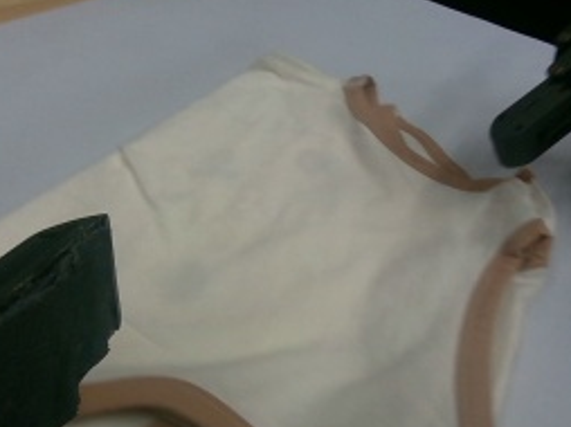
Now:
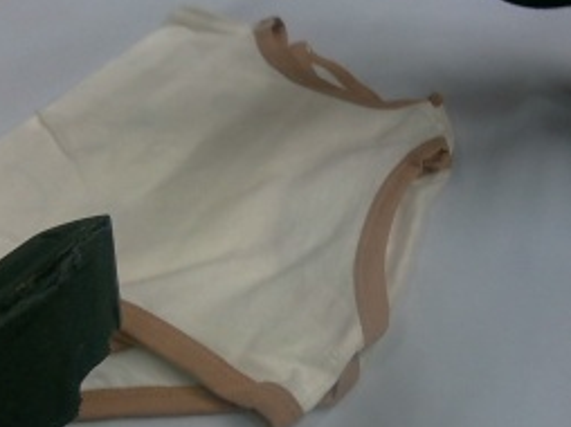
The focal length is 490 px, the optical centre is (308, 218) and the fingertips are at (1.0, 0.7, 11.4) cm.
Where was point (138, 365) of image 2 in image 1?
out of view
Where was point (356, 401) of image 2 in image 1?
out of view
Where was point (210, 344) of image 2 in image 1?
out of view
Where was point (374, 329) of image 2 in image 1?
out of view
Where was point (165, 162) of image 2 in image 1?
[248, 224]
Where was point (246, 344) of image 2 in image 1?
out of view
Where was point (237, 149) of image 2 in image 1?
[324, 218]
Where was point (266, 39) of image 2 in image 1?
[356, 97]
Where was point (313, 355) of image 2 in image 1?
out of view
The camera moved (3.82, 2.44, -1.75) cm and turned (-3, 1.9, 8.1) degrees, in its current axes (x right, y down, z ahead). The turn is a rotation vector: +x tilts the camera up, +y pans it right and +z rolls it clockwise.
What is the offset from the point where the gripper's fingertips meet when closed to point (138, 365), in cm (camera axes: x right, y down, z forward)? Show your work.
In image 1: out of view, so can't triangulate
Depth ≈ 18.2 cm
Right of the camera = (x − centre x) × depth ÷ focal length = (138 − 308) × 18.2 ÷ 490 = -6.3 cm
Down from the camera = (y − centre y) × depth ÷ focal length = (365 − 218) × 18.2 ÷ 490 = 5.5 cm
From the fingertips = (right, down, depth) − fingertips = (-6.3, 5.5, 18.2) − (1.0, 0.7, 11.4) = (-7.3, 4.8, 6.8) cm
Between the fingers? no
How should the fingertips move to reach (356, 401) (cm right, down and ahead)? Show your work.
In image 1: out of view, so can't triangulate
Depth ≈ 17.9 cm
Right of the camera = (x − centre x) × depth ÷ focal length = (356 − 308) × 17.9 ÷ 490 = 1.8 cm
Down from the camera = (y − centre y) × depth ÷ focal length = (401 − 218) × 17.9 ÷ 490 = 6.7 cm
From the fingertips = (right, down, depth) − fingertips = (1.8, 6.7, 17.9) − (1.0, 0.7, 11.4) = (0.8, 6.0, 6.5) cm
Between the fingers? no
